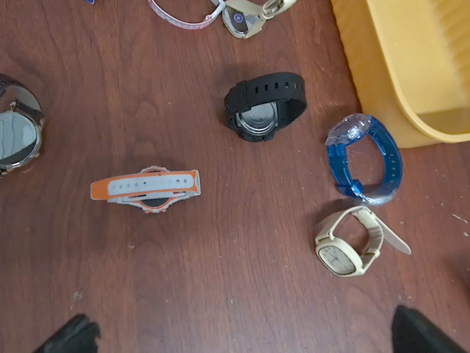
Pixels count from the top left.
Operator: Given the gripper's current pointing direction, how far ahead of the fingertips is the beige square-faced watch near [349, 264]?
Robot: 0.120 meters.
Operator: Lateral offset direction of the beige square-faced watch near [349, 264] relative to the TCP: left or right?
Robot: Right.
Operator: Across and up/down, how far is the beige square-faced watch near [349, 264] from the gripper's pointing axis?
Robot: Right by 0.081 meters / down by 0.109 meters.
